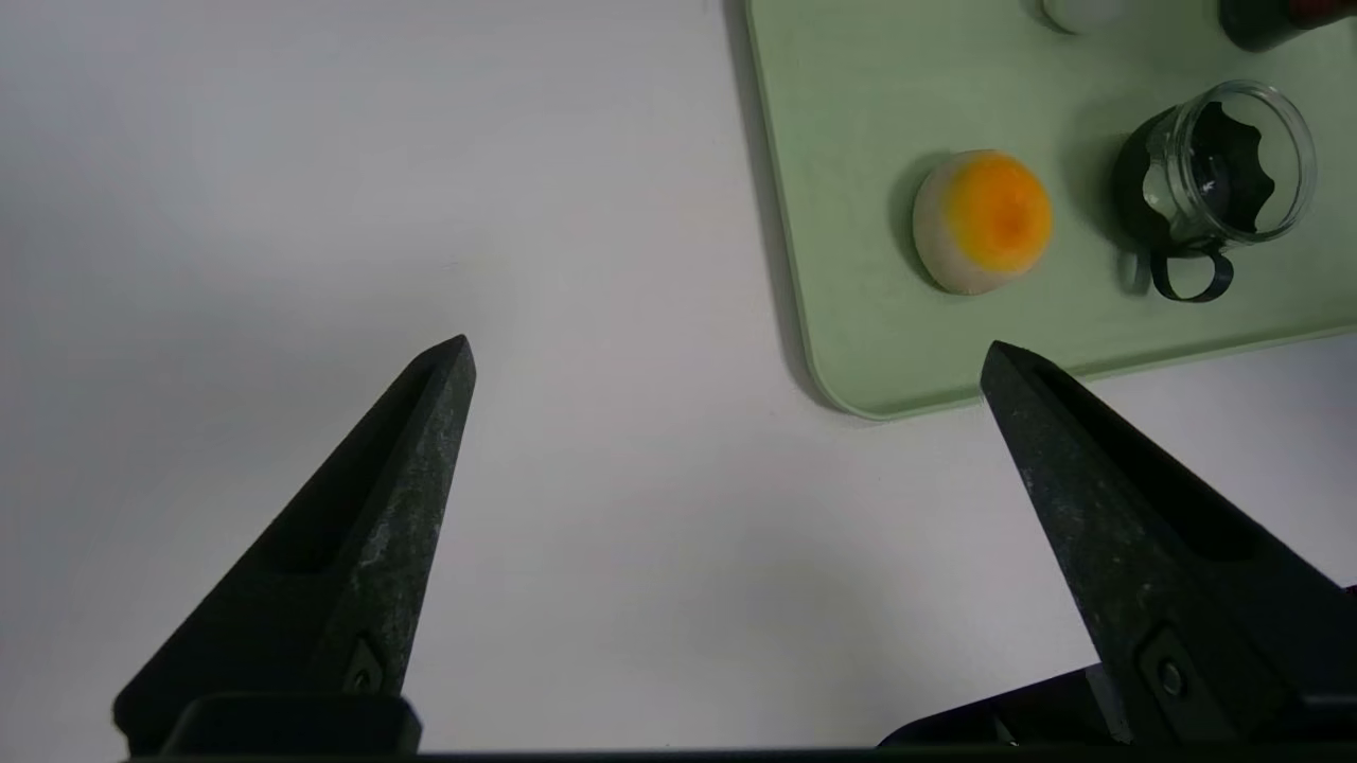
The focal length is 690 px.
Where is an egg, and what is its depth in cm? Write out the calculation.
Pixel: (982, 205)
Opposite edges: (917, 250), (1043, 187)
Apparent size = √((1043 − 917)² + (250 − 187)²) = 141 px
True size ≈ 6.2 cm
Distance from the camera = focal length × true size ÷ apparent size = 690 × 6.2 ÷ 141 = 30.3 cm
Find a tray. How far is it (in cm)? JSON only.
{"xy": [902, 83], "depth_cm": 32.9}
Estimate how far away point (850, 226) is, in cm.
31.9
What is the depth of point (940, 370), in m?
0.33
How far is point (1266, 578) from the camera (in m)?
0.07
